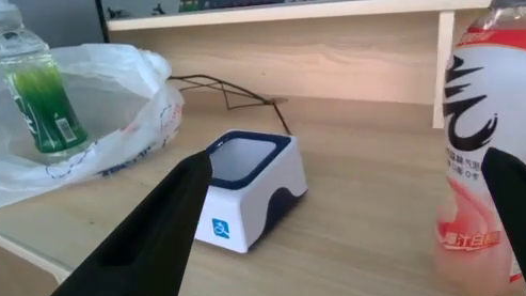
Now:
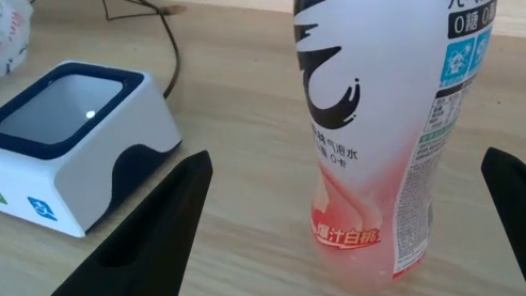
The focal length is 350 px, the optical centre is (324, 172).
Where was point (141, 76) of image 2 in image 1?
[289, 138]
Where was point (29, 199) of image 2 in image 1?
[213, 220]
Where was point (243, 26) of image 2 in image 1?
[338, 111]
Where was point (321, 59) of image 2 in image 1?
[469, 104]
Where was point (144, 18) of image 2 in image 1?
[256, 107]
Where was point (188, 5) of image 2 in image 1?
[288, 97]
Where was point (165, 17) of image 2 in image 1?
[276, 105]
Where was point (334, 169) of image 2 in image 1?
[468, 182]
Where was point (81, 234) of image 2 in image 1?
[245, 250]
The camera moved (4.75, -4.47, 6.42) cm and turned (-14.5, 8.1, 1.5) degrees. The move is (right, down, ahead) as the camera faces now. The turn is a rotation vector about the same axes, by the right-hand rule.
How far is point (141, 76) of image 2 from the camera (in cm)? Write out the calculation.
In image 1: (289, 138)
Lens distortion: small
Without the rotation = (289, 138) rotated by (14.5, -8.1, -1.5) degrees = (232, 44)
Shift in x = 232 − 141 = 91 px
Pixels from centre = 232 − 324 = -92 px
Depth = (focal length × move right − pixels from centre × move ahead) ÷ shift = (350 × 4.75 − (-92) × 6.42) ÷ 91 = (1662.5 − (-590.64)) ÷ 91 = 2253.14 ÷ 91 = 24.8 cm
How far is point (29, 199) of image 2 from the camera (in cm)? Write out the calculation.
In image 1: (213, 220)
Lens distortion: small
Without the rotation = (213, 220) rotated by (14.5, -8.1, -1.5) degrees = (156, 135)
Shift in x = 156 − 29 = 127 px
Pixels from centre = 156 − 324 = -168 px
Depth = (focal length × move right − pixels from centre × move ahead) ÷ shift = (350 × 4.75 − (-168) × 6.42) ÷ 127 = (1662.5 − (-1078.56)) ÷ 127 = 2741.06 ÷ 127 = 21.6 cm
